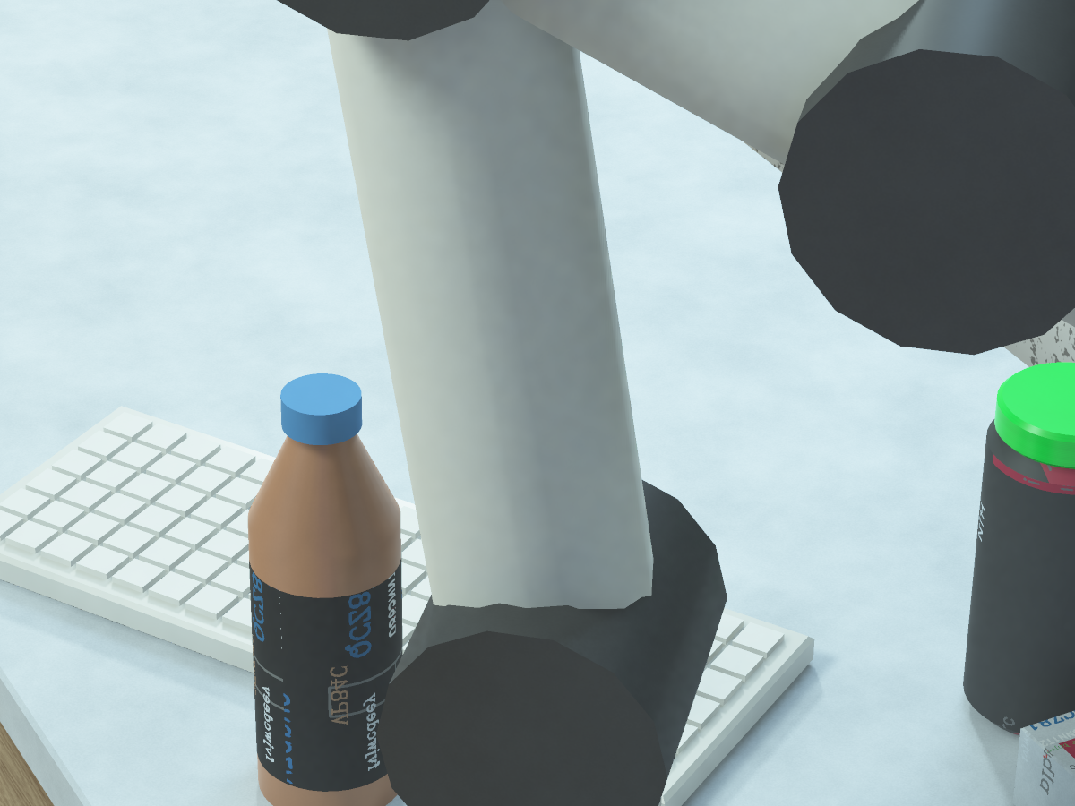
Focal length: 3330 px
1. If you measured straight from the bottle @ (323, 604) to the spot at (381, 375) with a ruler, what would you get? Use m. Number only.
0.36
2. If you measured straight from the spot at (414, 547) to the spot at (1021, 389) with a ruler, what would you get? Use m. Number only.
0.28
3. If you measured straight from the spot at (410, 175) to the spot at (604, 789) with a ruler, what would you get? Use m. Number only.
0.22
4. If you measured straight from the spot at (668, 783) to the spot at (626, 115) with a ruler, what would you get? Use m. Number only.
0.62
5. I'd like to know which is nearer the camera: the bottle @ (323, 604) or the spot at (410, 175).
spot at (410, 175)
